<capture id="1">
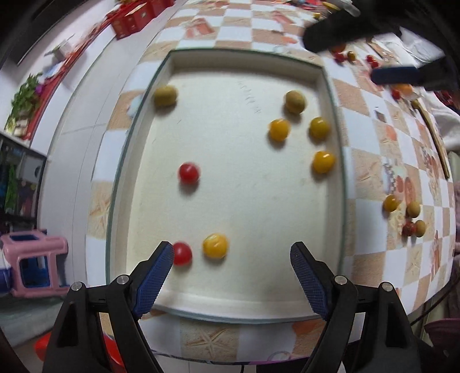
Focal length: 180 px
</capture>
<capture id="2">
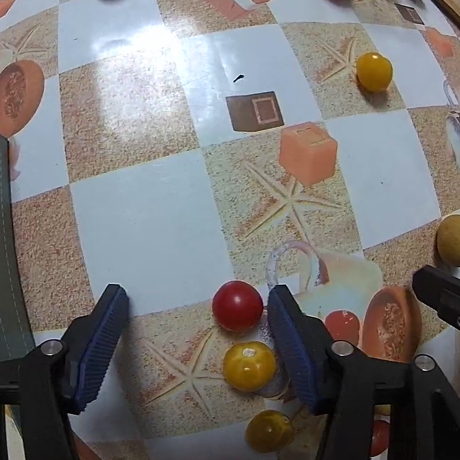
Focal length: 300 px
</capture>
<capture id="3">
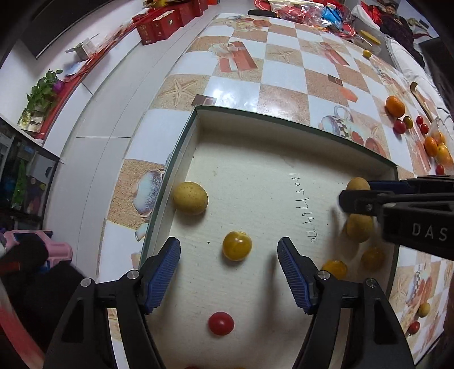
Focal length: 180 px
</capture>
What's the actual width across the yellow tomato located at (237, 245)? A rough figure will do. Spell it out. Twenty-one millimetres
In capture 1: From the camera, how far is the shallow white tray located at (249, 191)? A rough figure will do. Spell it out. One hundred sixty-seven millimetres
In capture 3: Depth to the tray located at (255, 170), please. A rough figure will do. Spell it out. One hundred fifty-one millimetres
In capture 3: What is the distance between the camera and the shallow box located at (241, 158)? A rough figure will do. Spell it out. One hundred fifty-four millimetres
